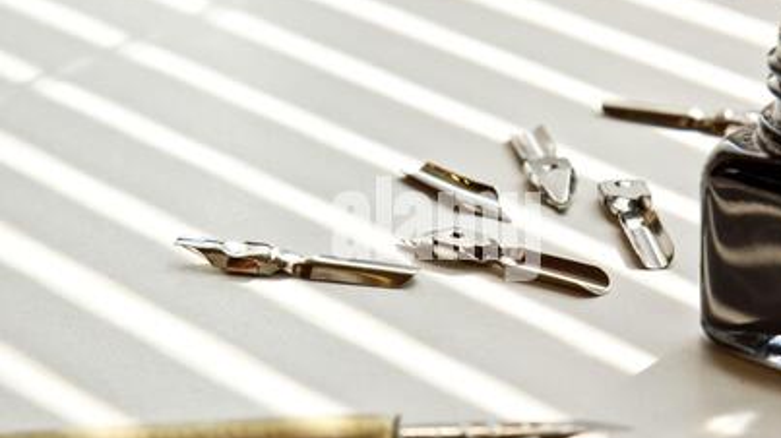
### From where this photo was taken, how far away is pixel (x=743, y=250) in m? Reply in plain English.
From the lens, pixel (x=743, y=250) is about 0.367 meters away.

### between pixel (x=692, y=411) and pixel (x=374, y=206) which is further from camera
Reply in plain English.
Comparing how far pixel (x=692, y=411) and pixel (x=374, y=206) are from the camera, the farther is pixel (x=374, y=206).

### distance camera the metal pen nib at (x=295, y=264)
Give it in m. Reply in plain English.
The z-distance from the camera to the metal pen nib at (x=295, y=264) is 0.403 meters.

### So how far away from us is pixel (x=584, y=148) in this picture in m? Reply in plain English.
The depth of pixel (x=584, y=148) is 0.445 meters.

